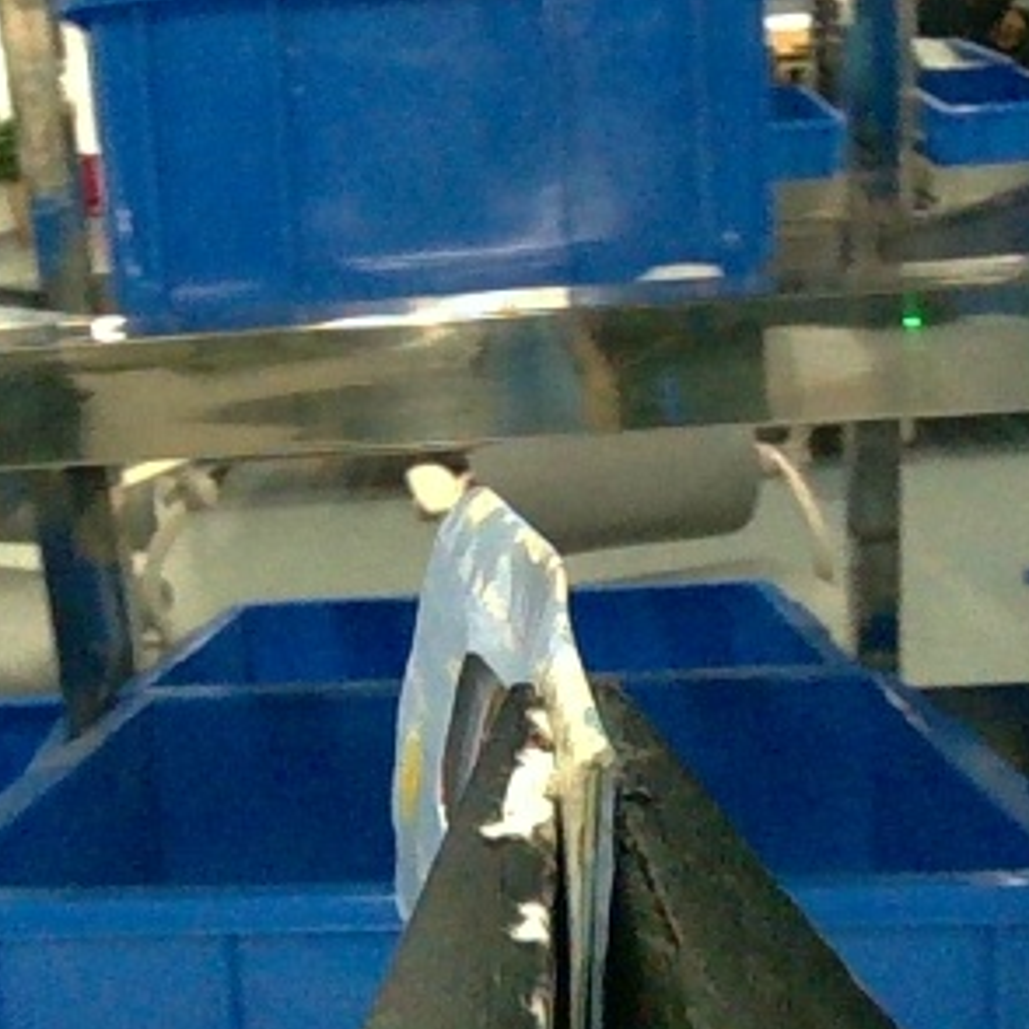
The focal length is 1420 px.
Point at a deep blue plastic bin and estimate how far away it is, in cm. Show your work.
Location: (341, 127)
Opposite edges: (106, 155), (761, 94)
Apparent size = √((761 - 106)² + (155 - 94)²) = 658 px
True size ≈ 32.3 cm
Depth = focal length × true size / apparent size = 1420 × 32.3 / 658 = 69.7 cm
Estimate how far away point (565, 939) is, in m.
0.085
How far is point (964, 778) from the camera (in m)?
0.653
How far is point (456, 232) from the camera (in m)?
0.702
